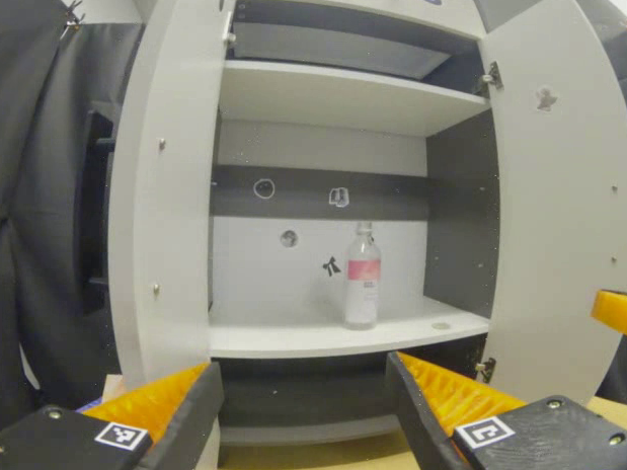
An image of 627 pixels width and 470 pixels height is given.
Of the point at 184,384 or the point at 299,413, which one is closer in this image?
the point at 184,384

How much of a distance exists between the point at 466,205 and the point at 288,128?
43.8 centimetres

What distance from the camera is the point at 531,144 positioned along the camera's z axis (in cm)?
43.0

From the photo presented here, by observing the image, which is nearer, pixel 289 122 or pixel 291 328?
pixel 291 328

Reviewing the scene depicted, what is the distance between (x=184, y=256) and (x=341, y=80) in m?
0.398

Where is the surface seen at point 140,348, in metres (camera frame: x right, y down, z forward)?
(-0.099, 0.079, 0.160)

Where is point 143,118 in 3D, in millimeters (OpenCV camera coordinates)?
(-98, -74, 156)

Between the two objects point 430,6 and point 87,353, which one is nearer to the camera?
point 430,6

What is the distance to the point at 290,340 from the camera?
470mm

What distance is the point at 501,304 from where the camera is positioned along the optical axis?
506mm

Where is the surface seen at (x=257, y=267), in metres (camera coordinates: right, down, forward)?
(-0.122, 0.084, 0.708)

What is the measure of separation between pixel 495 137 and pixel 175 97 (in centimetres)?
55.5

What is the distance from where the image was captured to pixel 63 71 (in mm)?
750

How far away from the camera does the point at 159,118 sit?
0.182 meters

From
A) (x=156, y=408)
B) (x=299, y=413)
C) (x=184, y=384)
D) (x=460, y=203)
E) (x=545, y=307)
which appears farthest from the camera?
(x=460, y=203)

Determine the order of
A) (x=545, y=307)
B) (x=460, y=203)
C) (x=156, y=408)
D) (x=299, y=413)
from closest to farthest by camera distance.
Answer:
(x=156, y=408) < (x=545, y=307) < (x=299, y=413) < (x=460, y=203)

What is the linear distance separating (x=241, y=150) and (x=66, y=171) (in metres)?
0.596

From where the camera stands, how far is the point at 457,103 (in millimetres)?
529

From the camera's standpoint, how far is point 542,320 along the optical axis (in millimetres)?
406

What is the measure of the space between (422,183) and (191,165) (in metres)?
0.622

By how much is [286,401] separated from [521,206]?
58.3cm

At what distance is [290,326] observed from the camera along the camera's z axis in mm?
543

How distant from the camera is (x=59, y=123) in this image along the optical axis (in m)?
0.747
